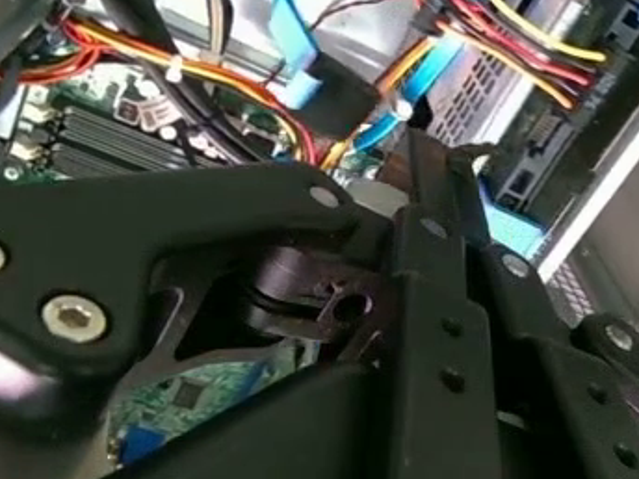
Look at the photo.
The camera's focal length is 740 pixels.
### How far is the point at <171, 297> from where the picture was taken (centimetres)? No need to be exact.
10 cm

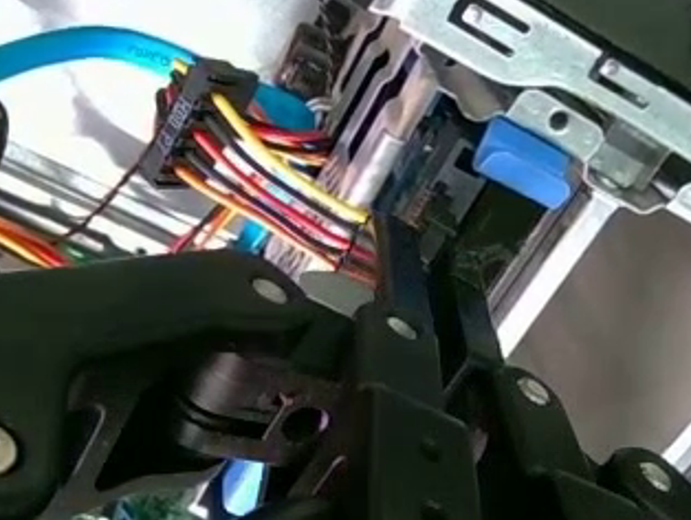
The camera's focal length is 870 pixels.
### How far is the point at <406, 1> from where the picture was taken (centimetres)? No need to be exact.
13 cm

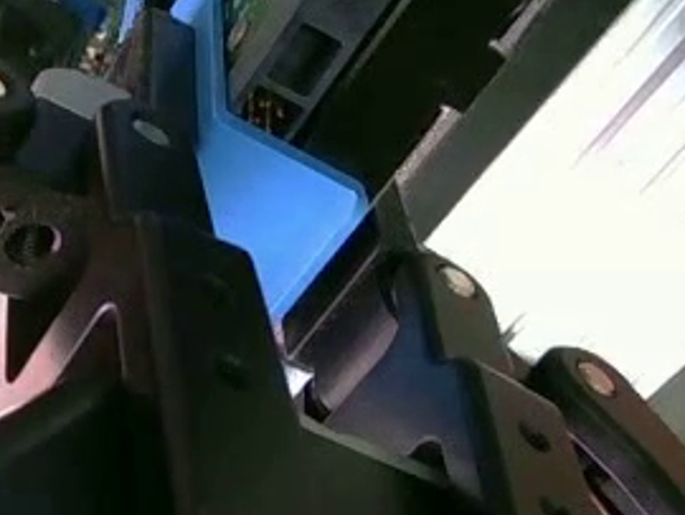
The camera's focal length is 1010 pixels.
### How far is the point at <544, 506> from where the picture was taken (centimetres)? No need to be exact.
9 cm

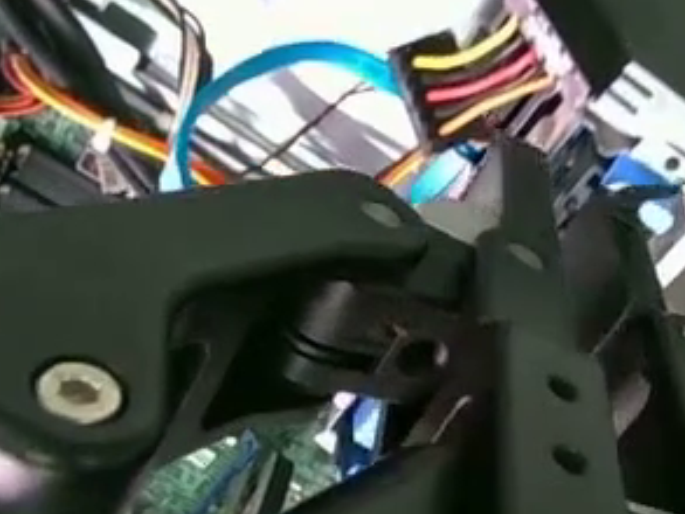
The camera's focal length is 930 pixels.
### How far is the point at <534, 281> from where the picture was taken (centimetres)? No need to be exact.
11 cm

